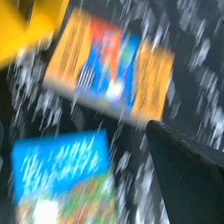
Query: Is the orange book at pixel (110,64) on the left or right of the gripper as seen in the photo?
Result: Right
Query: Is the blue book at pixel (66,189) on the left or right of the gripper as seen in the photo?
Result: Left
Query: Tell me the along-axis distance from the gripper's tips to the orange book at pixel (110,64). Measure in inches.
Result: About 8.8 inches
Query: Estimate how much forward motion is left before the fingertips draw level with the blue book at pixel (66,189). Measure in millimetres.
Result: About 36 millimetres
